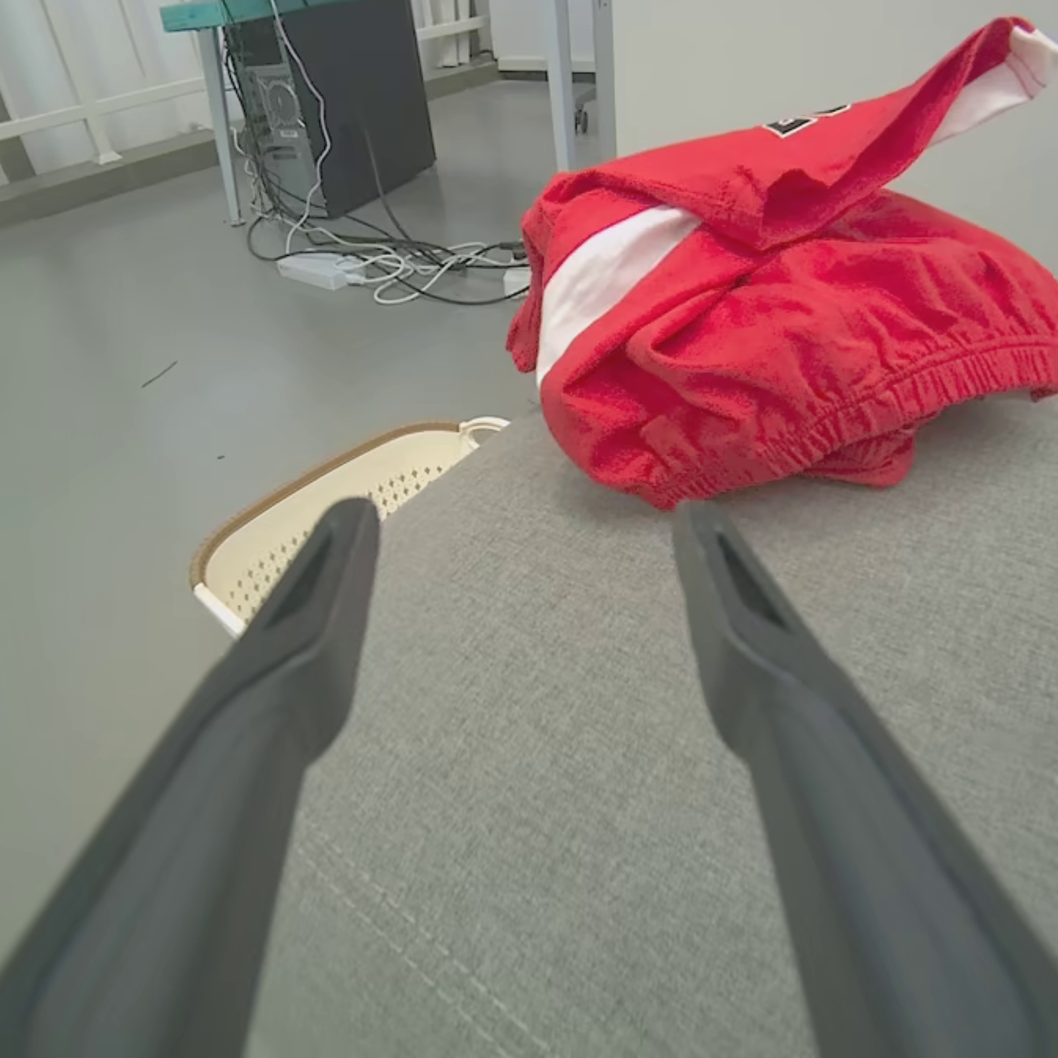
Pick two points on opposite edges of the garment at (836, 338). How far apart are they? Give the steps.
True size ≈ 14.0 cm
Opposite edges: (761, 126), (889, 485)
Apparent size = sqrt((889 - 761)^2 + (485 - 126)^2) = 381 px
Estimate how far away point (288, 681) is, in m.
0.074
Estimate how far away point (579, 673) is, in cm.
23.9
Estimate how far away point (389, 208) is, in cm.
176.4
